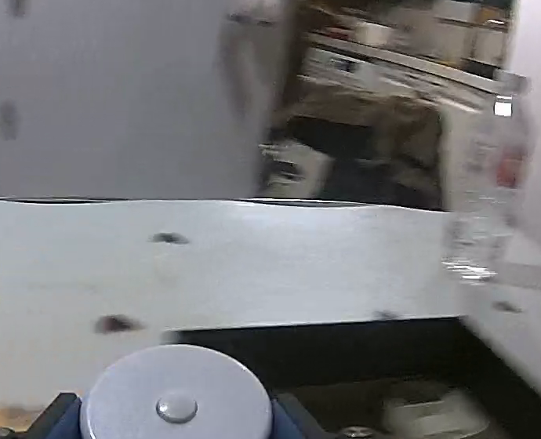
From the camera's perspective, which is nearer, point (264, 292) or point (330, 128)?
point (264, 292)

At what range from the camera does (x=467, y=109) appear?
7.445 ft

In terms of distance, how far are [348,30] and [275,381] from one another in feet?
10.032

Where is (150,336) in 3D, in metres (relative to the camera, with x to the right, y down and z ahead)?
(-0.086, 0.085, 0.412)

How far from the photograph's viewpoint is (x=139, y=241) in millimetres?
566

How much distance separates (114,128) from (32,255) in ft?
2.629

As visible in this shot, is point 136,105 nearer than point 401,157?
Yes

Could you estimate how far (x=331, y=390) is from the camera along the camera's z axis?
35.3 centimetres

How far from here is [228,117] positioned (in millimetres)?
1343

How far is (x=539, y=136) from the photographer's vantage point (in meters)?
1.903

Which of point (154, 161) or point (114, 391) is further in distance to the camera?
point (154, 161)

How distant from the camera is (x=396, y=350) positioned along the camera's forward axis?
0.362 meters

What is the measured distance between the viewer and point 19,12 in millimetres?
1080

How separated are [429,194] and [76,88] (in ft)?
2.926

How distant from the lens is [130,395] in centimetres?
13.2

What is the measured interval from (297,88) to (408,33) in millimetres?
2296

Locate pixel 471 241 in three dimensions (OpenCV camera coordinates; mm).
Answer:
(226, 21, 631)

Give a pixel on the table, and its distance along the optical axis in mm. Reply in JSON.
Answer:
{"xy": [20, 264], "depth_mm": 473}
